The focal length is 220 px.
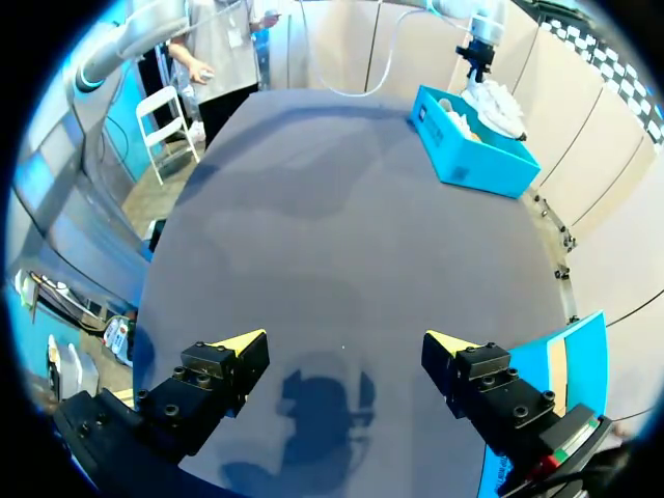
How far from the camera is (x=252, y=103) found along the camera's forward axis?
65.0cm

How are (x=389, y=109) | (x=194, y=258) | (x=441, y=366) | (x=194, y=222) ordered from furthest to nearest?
(x=389, y=109), (x=194, y=222), (x=194, y=258), (x=441, y=366)

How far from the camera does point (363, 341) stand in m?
0.302

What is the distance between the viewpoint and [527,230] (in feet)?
1.496

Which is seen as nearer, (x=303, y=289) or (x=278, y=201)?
(x=303, y=289)

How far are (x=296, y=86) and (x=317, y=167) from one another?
1930mm

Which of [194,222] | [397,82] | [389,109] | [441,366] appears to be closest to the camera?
[441,366]

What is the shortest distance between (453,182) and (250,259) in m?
0.492

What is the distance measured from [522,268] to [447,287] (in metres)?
0.240

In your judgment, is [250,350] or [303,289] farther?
[303,289]

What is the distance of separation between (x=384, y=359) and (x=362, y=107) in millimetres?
780

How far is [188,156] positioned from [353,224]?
2.253 metres

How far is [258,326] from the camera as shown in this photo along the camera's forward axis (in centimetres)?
29.7

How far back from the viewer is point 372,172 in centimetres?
47.5

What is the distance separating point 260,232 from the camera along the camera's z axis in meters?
0.373

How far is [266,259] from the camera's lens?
349 millimetres

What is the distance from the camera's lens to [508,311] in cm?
34.0

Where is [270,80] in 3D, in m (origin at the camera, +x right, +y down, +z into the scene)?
(-0.786, -1.791, 1.605)

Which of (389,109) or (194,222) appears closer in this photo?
(194,222)

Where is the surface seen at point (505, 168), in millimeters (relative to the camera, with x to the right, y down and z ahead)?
(404, -220, 417)

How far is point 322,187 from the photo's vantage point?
1.435 feet

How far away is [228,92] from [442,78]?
1.577 meters

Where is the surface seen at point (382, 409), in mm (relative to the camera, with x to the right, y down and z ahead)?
(51, 221, 254)
